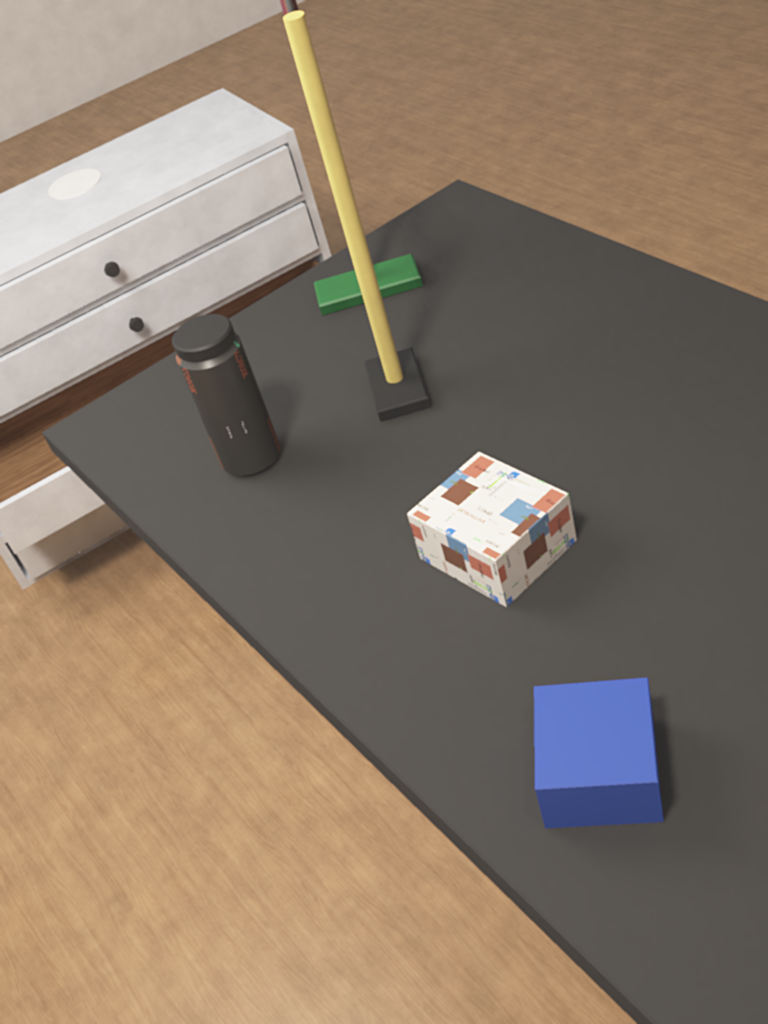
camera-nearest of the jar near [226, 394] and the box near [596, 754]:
the box
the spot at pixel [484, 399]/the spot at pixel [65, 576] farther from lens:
the spot at pixel [65, 576]
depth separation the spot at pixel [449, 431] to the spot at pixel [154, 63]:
3.100 metres
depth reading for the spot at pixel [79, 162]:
2.316 metres
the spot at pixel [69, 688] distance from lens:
2.164 metres
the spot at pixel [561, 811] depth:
0.803 metres
